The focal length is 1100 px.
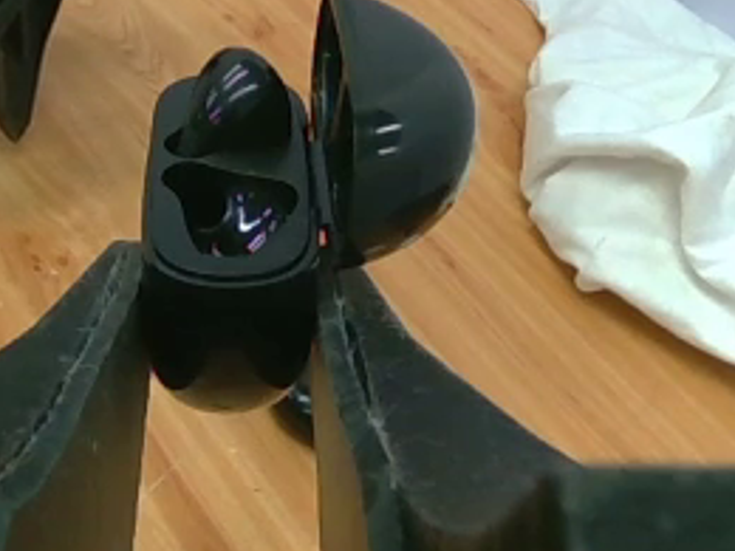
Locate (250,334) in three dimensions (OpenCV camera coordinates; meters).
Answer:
(-0.013, 0.006, 0.122)

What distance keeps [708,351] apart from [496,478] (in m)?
0.438

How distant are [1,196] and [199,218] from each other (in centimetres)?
35.8

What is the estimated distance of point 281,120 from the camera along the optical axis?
0.450 ft

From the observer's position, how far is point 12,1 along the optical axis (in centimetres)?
39.6

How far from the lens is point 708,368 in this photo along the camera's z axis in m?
0.508

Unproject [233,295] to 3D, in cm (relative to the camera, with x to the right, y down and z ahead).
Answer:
(-1.4, 0.2, 11.8)

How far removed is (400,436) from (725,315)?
17.21 inches

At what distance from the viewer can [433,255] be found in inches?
20.11

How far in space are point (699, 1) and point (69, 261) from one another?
462mm

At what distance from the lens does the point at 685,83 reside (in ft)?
1.865

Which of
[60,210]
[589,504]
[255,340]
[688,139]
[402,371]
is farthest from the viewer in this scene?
[688,139]

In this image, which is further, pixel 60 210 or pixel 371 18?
pixel 60 210

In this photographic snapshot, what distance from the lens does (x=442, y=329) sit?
1.571ft

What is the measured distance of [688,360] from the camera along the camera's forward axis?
50.9 cm

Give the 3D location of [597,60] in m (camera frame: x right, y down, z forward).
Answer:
(0.123, -0.116, 0.591)

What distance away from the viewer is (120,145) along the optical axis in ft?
1.648

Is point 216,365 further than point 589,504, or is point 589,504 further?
point 216,365

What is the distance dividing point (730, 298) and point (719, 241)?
2.8 cm

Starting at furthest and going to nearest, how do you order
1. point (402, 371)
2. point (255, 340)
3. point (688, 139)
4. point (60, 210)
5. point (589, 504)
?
point (688, 139) > point (60, 210) > point (255, 340) > point (402, 371) > point (589, 504)

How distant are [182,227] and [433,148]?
0.030 metres

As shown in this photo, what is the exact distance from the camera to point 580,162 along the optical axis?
1.714 feet

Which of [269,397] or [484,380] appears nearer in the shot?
[269,397]
